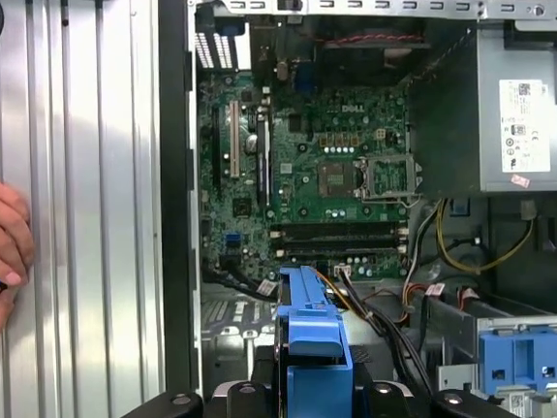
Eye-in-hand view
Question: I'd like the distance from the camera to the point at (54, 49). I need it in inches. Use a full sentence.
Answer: The camera's distance to the point at (54, 49) comes out to 18.2 inches.

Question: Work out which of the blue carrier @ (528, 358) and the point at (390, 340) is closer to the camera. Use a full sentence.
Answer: The nearer to the camera, of the blue carrier @ (528, 358) and the point at (390, 340), is the blue carrier @ (528, 358).

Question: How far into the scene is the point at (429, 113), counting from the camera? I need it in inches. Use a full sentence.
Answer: Measured from the camera, the point at (429, 113) is 16.2 inches away.

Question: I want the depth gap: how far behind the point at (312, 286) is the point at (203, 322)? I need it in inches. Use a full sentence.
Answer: The difference in camera distance, the point at (203, 322) minus the point at (312, 286), is 5.9 inches.

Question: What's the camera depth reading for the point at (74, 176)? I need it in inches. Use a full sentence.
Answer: Seen from the camera, the point at (74, 176) lies at a depth of 18.1 inches.

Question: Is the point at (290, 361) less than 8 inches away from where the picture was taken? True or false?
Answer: True

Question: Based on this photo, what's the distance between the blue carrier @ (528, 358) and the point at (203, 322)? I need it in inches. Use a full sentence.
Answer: A straight line from the blue carrier @ (528, 358) to the point at (203, 322) would be 10.9 inches long.

